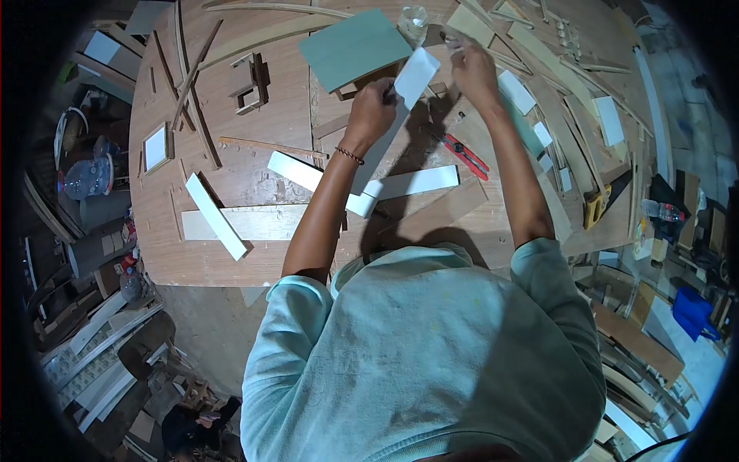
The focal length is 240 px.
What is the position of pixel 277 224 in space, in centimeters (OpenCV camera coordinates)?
(-23.7, -3.4, 50.0)

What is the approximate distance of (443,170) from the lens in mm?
475

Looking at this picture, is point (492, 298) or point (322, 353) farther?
point (492, 298)

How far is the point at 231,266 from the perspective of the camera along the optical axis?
1.796ft

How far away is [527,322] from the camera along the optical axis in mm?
198

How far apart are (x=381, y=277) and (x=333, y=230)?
0.297ft

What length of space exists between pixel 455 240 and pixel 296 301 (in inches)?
15.37

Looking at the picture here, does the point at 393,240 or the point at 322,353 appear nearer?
the point at 322,353

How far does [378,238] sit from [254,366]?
37.5 centimetres

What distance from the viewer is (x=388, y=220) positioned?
1.682 feet

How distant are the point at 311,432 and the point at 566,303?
0.930 ft

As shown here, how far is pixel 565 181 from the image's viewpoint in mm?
490

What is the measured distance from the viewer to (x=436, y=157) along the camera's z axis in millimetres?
484

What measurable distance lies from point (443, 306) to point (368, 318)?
8.3 cm

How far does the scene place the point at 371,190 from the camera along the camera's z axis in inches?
19.27

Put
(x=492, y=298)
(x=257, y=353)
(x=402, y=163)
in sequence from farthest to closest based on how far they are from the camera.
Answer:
1. (x=402, y=163)
2. (x=492, y=298)
3. (x=257, y=353)

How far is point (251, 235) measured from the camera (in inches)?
19.87

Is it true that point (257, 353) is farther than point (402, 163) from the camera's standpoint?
No

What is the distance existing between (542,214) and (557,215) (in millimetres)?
317

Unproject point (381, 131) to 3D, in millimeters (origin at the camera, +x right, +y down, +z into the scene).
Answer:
(-2, -135, 278)

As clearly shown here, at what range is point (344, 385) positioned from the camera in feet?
0.582

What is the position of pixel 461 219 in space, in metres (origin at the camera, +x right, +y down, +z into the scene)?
(0.182, -0.044, 0.528)

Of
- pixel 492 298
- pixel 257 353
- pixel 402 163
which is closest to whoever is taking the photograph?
pixel 257 353
